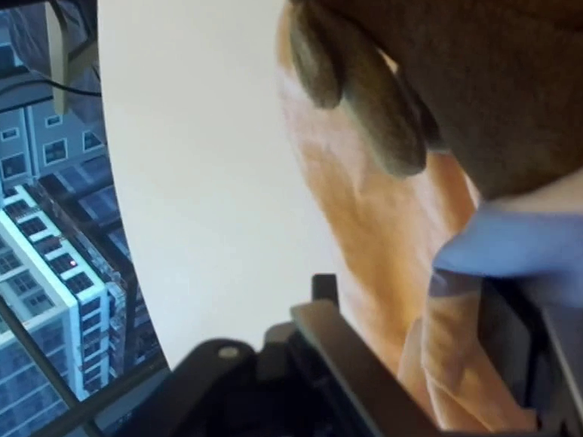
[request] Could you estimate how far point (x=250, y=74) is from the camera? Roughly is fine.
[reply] About 262 millimeters
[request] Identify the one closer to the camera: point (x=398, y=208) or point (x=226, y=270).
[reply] Point (x=398, y=208)
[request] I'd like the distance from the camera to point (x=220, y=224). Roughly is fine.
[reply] About 341 millimeters
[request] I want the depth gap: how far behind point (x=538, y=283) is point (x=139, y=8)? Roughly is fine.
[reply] About 193 millimeters
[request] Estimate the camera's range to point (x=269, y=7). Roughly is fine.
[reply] About 236 millimeters
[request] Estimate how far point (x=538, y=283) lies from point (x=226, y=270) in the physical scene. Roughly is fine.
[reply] About 260 millimeters
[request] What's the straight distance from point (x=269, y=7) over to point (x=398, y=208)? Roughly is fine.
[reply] About 101 millimeters
